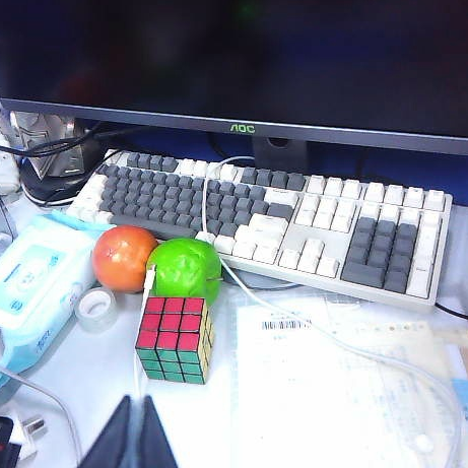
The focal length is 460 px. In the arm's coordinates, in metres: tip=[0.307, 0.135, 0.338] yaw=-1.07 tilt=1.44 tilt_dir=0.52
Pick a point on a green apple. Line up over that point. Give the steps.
Green apple: at (188, 265)
Going straight down, the gripper lands: below the image
Gap right in the image ≈ -0.033 m
Gap up in the image ≈ 0.276 m
Image right, in the arm's axes = (cos(yaw), sin(yaw)) = (cos(-1.07), sin(-1.07)) = (0.480, -0.877)
Image up, in the arm's axes = (-sin(yaw), cos(yaw)) = (0.877, 0.480)
Move = gap right × image right + gap up × image up = -0.033 × (0.480, -0.877) + 0.276 × (0.877, 0.480) = (0.226, 0.161) m
Goal = tip + move = (0.307, 0.135) + (0.226, 0.161) = (0.533, 0.296) m
Distance to move = √(0.226² + 0.161²) = 0.277 m
Lined up before moving (within 0.02 m)? 0.277 ≥ 0.02, so no
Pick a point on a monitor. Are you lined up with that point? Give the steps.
Monitor: at (371, 64)
Going straight down, the gripper lands: below the image
Gap right in the image ≈ 0.135 m
Gap up in the image ≈ 0.288 m
Image right, in the arm's axes = (cos(yaw), sin(yaw)) = (cos(-1.07), sin(-1.07)) = (0.480, -0.877)
Image up, in the arm's axes = (-sin(yaw), cos(yaw)) = (0.877, 0.480)
Move = gap right × image right + gap up × image up = 0.135 × (0.480, -0.877) + 0.288 × (0.877, 0.480) = (0.317, 0.020) m
Goal = tip + move = (0.307, 0.135) + (0.317, 0.020) = (0.624, 0.155) m
Distance to move = √(0.317² + 0.020²) = 0.318 m
Lined up (within 0.02 m)? 0.318 ≥ 0.02, so no
